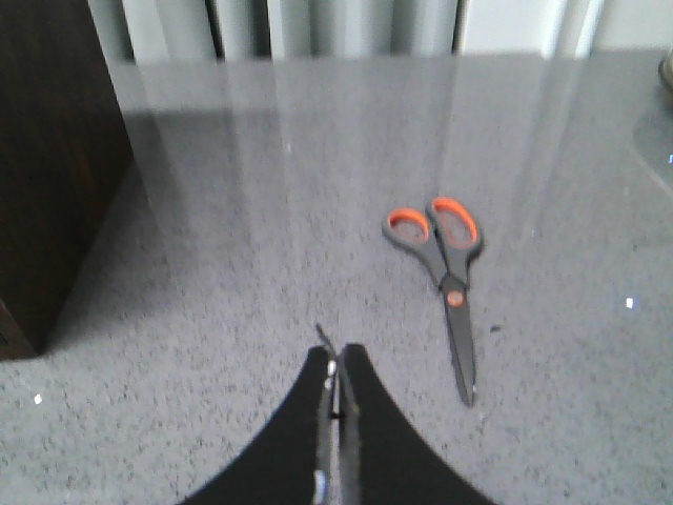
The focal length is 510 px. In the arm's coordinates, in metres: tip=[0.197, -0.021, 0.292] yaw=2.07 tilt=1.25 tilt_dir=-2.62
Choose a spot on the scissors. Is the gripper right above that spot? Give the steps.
Scissors: at (443, 236)
Going straight down, the gripper lands: below the image
Gap right in the image ≈ 0.075 m
Gap up in the image ≈ 0.251 m
Image right, in the arm's axes = (cos(yaw), sin(yaw)) = (cos(2.07), sin(2.07)) = (-0.479, 0.878)
Image up, in the arm's axes = (-sin(yaw), cos(yaw)) = (-0.878, -0.479)
Move = gap right × image right + gap up × image up = 0.075 × (-0.479, 0.878) + 0.251 × (-0.878, -0.479) = (-0.256, -0.054) m
Target = tip + move = (0.197, -0.021) + (-0.256, -0.054) = (-0.059, -0.075) m
Distance to move = √((-0.256)² + (-0.054)²) = 0.262 m
Lined up (within 0.02 m)? 0.262 ≥ 0.02, so no
